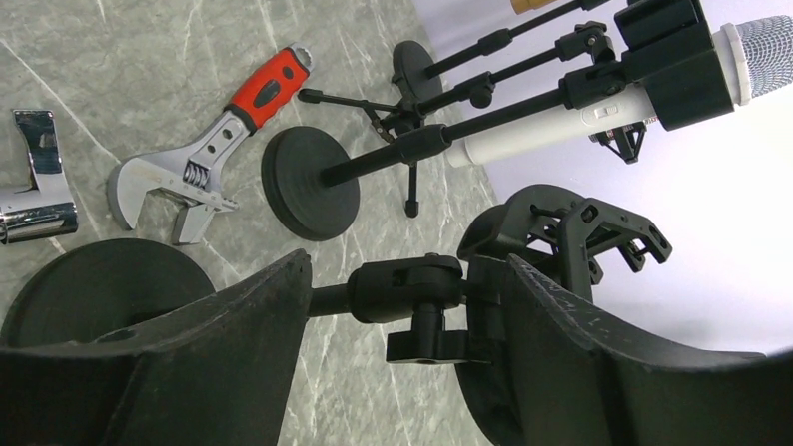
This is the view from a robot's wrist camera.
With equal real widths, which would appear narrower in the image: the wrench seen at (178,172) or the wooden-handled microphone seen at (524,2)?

the wooden-handled microphone

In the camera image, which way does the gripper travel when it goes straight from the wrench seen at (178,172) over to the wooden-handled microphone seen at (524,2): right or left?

right

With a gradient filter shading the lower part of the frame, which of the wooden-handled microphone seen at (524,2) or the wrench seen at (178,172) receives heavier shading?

the wrench

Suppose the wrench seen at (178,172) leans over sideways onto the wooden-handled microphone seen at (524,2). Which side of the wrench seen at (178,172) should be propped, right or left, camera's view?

right

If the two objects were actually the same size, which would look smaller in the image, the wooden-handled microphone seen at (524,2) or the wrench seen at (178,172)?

the wooden-handled microphone

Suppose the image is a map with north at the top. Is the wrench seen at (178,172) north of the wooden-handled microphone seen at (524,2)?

no

